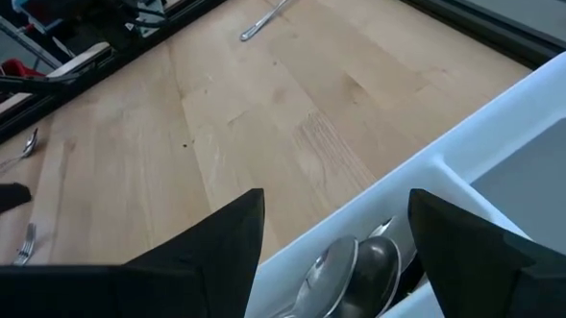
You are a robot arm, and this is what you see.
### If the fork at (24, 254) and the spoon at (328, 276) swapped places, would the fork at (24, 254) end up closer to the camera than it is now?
yes

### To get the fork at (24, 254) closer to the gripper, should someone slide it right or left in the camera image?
right

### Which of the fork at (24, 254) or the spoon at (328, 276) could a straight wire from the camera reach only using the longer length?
the fork

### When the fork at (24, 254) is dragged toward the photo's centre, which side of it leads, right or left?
right

